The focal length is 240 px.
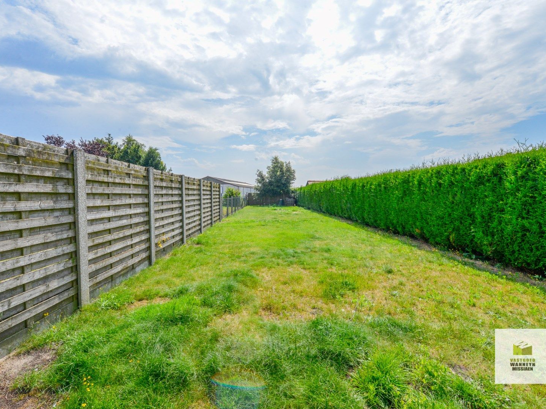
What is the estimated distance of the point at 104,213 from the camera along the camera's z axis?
3.54 metres

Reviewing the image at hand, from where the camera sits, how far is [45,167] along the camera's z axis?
2557 millimetres

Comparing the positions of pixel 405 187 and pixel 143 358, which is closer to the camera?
pixel 143 358

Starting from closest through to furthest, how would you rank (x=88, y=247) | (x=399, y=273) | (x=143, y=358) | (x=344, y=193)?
(x=143, y=358) → (x=88, y=247) → (x=399, y=273) → (x=344, y=193)

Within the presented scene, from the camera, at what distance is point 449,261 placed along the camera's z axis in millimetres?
5575

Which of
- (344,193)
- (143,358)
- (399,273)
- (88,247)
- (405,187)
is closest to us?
(143,358)

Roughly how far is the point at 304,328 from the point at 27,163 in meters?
3.28

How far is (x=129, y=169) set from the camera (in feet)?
14.1

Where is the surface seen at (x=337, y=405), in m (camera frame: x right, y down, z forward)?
(0.44, 1.37, 1.67)

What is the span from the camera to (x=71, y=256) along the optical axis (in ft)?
9.65

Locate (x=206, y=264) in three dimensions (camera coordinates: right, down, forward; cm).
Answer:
(-141, 127, 507)

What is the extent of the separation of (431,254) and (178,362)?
6364 mm

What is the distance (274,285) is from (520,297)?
3593mm

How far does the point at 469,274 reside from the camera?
467cm

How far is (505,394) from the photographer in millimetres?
1835

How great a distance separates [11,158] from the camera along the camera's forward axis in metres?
2.22

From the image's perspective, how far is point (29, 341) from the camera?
2.34 metres

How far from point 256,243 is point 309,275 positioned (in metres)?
2.87

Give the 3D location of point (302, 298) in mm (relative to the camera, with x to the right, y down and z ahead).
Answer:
(416, 1357, 3502)

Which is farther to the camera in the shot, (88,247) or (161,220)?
(161,220)

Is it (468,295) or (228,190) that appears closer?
(468,295)

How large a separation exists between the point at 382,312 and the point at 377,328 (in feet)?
1.52

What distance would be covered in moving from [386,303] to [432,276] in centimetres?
176
